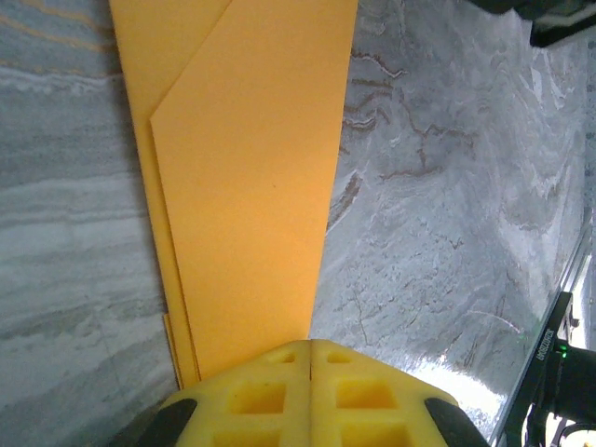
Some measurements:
Prompt: Where along the depth axis is point 30,279, counting from the camera, in inches?
Response: 2.1 in

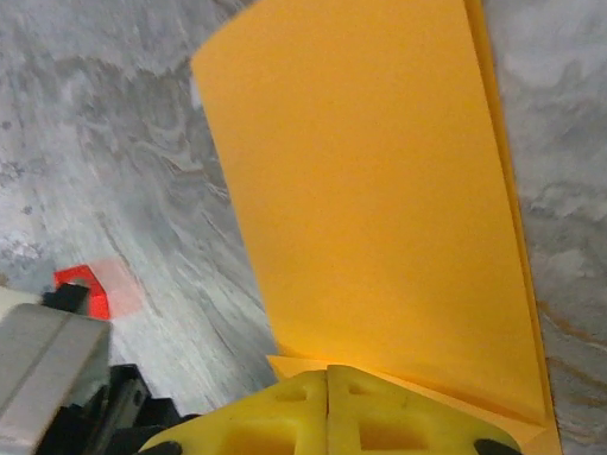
Prompt: Where along the depth axis is point 322,194, counting from the camera, in inches?
Response: 5.0 in

